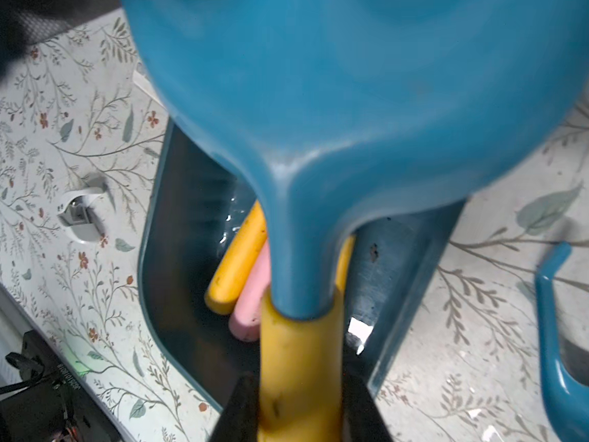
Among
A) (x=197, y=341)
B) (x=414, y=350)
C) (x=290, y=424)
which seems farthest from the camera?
(x=197, y=341)

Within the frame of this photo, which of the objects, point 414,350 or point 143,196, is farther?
point 143,196

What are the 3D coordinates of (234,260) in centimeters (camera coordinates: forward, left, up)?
(23.7, 4.0, -2.4)

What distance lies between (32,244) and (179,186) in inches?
13.59

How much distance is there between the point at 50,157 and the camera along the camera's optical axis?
1.333 ft

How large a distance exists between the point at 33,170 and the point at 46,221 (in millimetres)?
62

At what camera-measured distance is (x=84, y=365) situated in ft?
1.35

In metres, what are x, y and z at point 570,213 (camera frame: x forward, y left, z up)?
(0.166, -0.136, 0.004)

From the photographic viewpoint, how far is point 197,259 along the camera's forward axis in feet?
0.84

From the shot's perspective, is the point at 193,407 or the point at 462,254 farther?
the point at 193,407

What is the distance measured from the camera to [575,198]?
0.16 metres

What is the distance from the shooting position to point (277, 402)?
0.262 ft

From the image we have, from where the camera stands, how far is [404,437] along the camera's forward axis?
0.732 ft

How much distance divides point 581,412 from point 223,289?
203 mm

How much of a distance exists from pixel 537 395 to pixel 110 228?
1.216 feet

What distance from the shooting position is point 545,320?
0.17m

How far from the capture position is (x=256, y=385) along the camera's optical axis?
3.54 inches
